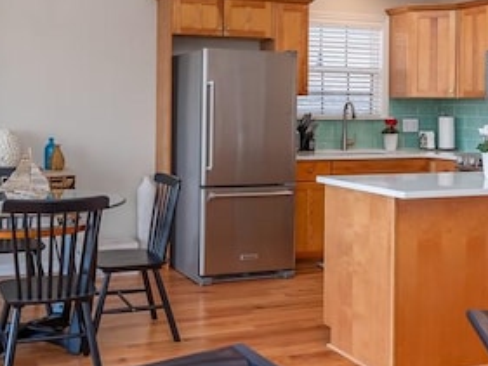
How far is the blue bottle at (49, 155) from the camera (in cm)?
551.6
